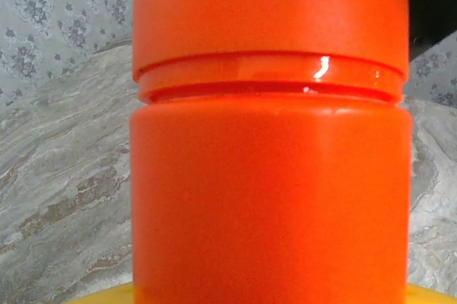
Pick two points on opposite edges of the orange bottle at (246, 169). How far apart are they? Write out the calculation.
Physical size ≈ 4.9 cm
Opposite edges: (132, 169), (409, 169)
Size in the image = 409 - 132 = 277 px
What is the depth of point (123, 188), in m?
0.401
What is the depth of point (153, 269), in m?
0.055
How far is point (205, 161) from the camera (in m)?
0.048
